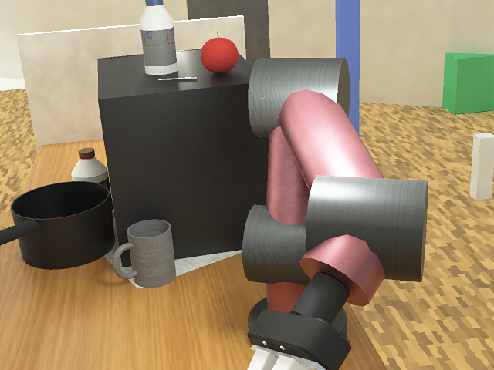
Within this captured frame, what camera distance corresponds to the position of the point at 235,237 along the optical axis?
1.173 metres

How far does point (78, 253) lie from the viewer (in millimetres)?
1154

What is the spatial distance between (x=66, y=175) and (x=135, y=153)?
1.829 ft

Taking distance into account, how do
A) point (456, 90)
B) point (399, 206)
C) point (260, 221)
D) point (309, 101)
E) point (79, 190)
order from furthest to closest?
point (456, 90), point (79, 190), point (260, 221), point (309, 101), point (399, 206)

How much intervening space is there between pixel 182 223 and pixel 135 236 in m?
0.084

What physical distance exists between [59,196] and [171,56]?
344 mm

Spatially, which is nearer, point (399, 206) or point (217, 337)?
point (399, 206)

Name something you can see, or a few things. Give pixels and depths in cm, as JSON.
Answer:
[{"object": "mug", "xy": [148, 253], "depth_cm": 105.8}, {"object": "pot", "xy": [63, 233], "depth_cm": 113.2}]

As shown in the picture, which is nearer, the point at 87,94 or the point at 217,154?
the point at 217,154

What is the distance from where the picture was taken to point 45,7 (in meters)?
5.446

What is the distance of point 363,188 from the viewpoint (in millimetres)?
667

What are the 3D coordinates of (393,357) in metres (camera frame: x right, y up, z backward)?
(0.423, -0.499, -1.974)

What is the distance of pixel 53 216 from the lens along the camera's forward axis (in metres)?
1.286

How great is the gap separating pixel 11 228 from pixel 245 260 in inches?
16.81

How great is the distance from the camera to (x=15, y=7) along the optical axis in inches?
219.95

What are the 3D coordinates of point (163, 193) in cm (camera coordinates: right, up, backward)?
(-13.7, -1.3, -111.7)

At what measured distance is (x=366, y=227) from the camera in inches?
25.45

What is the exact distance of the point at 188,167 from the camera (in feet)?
3.641
